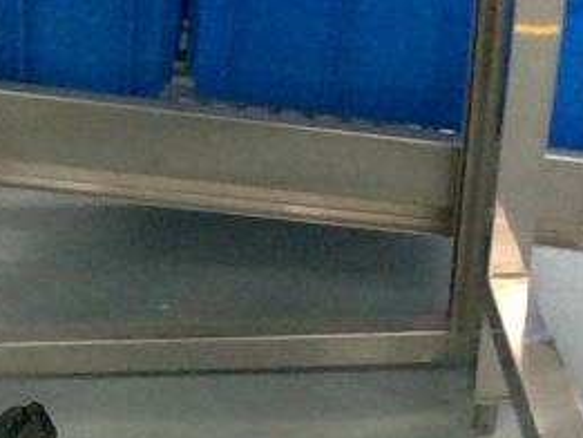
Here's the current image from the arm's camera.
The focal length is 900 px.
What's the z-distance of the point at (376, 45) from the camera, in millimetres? 882
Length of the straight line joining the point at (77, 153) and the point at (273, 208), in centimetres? 20.0
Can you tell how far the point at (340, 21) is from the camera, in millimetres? 866
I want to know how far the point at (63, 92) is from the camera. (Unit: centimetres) 85.7
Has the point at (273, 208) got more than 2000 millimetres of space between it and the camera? No
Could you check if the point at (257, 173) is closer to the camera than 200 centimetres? Yes
